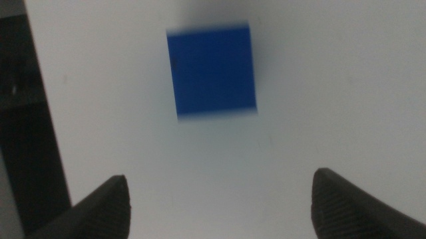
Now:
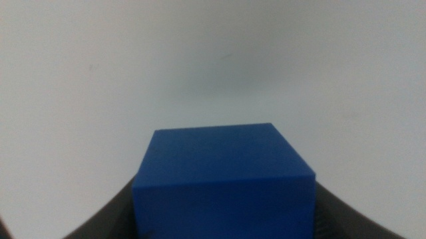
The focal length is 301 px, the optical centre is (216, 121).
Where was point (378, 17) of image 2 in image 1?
[382, 16]
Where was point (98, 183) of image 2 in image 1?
[144, 123]
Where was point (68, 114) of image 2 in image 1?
[133, 60]
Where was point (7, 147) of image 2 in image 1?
[77, 82]
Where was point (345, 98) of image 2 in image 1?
[352, 76]
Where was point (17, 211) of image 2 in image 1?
[70, 139]
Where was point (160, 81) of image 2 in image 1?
hidden
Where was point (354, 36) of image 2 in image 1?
[363, 28]
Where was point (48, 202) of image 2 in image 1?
[99, 134]
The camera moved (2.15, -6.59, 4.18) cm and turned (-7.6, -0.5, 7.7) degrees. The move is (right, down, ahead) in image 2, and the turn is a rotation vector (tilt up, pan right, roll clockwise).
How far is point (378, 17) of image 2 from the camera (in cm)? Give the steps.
Same point in image 1: (382, 16)
Lens distortion: small
Corrected for the turn = (382, 16) rotated by (7.6, 0.5, -7.7) degrees = (377, -55)
Disparity in y = -55 - 17 = -72 px
Pixels from centre = -55 - 121 = -176 px
Depth = (focal length * move down - pixels from centre * move ahead) / disparity = (301 * (-6.59) - (-176) * 4.18) / (-72) = (-1983.59 - (-735.68)) / (-72) = -1247.91 / (-72) = 17.3 cm
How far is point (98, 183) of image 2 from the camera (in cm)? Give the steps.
Same point in image 1: (144, 123)
Lens distortion: small
Corrected for the turn = (144, 123) rotated by (7.6, 0.5, -7.7) degrees = (145, 93)
Disparity in y = 93 - 183 = -90 px
Pixels from centre = 93 - 121 = -28 px
Depth = (focal length * move down - pixels from centre * move ahead) / disparity = (301 * (-6.59) - (-28) * 4.18) / (-90) = (-1983.59 - (-117.04)) / (-90) = -1866.55 / (-90) = 20.7 cm
